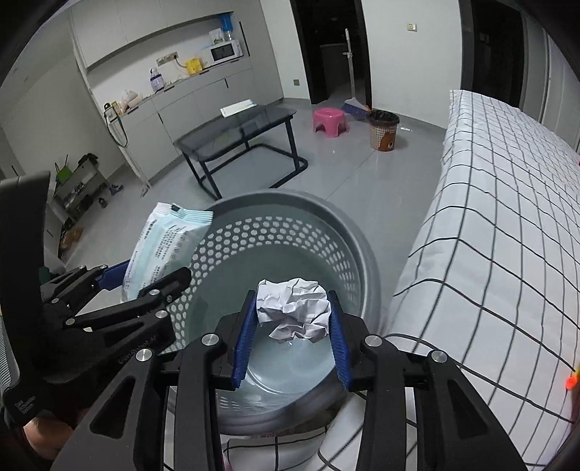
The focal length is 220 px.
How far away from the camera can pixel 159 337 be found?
95mm

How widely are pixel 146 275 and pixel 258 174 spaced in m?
1.517

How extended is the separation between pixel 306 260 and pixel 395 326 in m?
0.190

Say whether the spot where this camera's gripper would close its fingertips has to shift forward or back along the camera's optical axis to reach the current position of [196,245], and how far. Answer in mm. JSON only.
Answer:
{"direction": "forward", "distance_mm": 31}

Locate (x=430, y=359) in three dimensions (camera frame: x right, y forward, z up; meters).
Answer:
(0.050, 0.062, -0.041)

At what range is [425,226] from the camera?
0.205 meters

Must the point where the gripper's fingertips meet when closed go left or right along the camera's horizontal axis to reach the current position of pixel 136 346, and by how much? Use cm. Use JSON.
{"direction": "left", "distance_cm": 7.5}

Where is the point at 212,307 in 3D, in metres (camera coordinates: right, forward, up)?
(-0.122, 0.320, -0.092)

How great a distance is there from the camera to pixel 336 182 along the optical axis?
4.461 ft

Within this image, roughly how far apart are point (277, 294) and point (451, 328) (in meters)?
0.118

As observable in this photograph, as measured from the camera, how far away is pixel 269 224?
0.299 metres

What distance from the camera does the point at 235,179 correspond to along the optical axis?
1.582 metres

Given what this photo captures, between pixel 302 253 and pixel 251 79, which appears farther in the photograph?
pixel 251 79

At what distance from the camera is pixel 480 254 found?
0.137 m

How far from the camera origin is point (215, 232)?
0.970 feet

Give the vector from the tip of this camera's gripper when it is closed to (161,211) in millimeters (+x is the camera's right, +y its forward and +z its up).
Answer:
(-114, 39, 67)

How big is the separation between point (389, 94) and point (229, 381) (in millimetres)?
2465

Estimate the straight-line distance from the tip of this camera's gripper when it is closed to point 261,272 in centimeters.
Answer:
23.3

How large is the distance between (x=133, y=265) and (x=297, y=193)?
0.186 meters

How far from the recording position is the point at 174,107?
1614 millimetres

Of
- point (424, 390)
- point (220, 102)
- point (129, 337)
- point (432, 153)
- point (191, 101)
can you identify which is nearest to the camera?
point (424, 390)

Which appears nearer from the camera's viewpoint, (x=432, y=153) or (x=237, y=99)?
(x=432, y=153)

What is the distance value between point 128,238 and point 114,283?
1.796m

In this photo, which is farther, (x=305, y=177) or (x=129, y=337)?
(x=305, y=177)

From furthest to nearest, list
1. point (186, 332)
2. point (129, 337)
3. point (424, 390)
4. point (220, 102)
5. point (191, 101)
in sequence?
1. point (220, 102)
2. point (191, 101)
3. point (186, 332)
4. point (129, 337)
5. point (424, 390)

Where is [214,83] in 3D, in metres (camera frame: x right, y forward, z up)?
(-0.808, 1.766, 1.710)

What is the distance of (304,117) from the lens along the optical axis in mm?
2102
